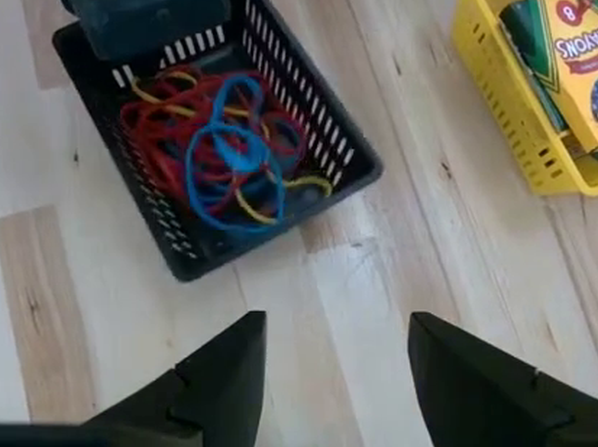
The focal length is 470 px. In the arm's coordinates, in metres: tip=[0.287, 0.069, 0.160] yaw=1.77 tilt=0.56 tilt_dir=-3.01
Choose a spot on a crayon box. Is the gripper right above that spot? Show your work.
Crayon box: pixel (597, 74)
Where the gripper would land: (298, 340)
Error right in the picture ~ 0.171 m
Error up in the picture ~ 0.152 m
Picture right, in the arm's axes = (cos(yaw), sin(yaw)) = (cos(1.77), sin(1.77)) = (-0.198, 0.980)
Picture up, in the arm's axes = (-sin(yaw), cos(yaw)) = (-0.980, -0.198)
Move = error right * picture right + error up * picture up = 0.171 * (-0.198, 0.980) + 0.152 * (-0.980, -0.198) = (-0.183, 0.137) m
New position = tip + move = (0.287, 0.069) + (-0.183, 0.137) = (0.104, 0.206) m
Length of the move = sqrt((-0.183)**2 + 0.137**2) = 0.229 m
Lined up (within 0.02 m)? 0.229 >= 0.02, so no
